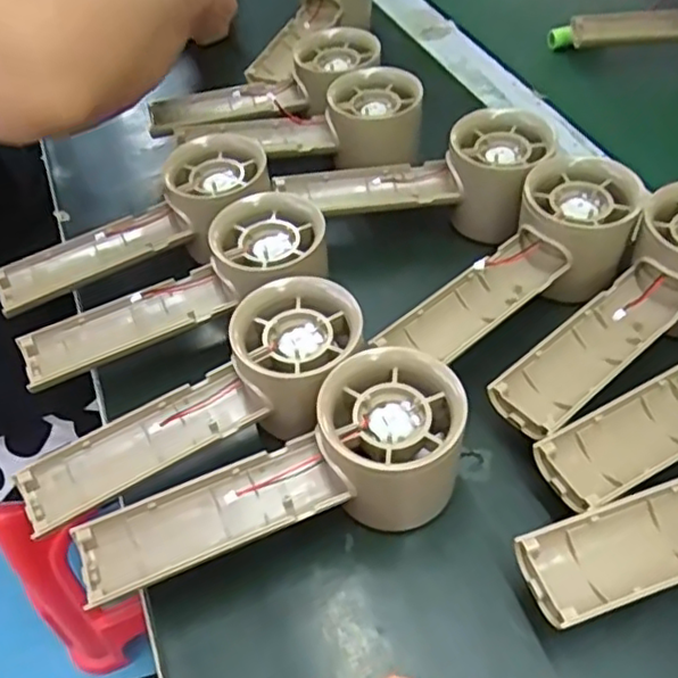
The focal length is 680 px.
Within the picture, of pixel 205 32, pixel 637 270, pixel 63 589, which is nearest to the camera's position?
pixel 637 270

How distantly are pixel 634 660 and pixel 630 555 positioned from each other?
0.039 metres

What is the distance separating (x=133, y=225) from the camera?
37.8 cm

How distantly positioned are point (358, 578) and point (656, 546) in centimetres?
11.5

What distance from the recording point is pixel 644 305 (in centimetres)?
32.1

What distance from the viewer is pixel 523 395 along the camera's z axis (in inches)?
11.68

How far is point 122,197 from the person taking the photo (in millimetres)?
457

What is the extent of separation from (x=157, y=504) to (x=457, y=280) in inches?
6.88

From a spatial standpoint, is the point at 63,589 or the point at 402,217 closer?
the point at 402,217

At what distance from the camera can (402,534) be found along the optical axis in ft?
0.935

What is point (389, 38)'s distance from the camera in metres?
0.598

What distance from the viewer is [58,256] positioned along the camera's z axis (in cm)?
37.1

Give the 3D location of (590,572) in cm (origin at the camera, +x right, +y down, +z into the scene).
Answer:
(9.1, 8.5, 24.6)

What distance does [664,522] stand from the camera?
0.255 meters

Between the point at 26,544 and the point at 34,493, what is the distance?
571 millimetres

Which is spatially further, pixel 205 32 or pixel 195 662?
pixel 205 32

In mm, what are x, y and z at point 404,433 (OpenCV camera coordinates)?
(25, 37, 263)

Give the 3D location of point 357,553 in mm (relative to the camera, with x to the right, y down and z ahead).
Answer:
(8, 89, 282)

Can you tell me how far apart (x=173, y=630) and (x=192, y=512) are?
4.7cm

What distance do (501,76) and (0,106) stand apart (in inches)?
14.20

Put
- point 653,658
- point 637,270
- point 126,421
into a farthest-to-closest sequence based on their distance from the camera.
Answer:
point 637,270
point 126,421
point 653,658

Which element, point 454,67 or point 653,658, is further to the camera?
point 454,67

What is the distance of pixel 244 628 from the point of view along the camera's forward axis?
0.267 meters
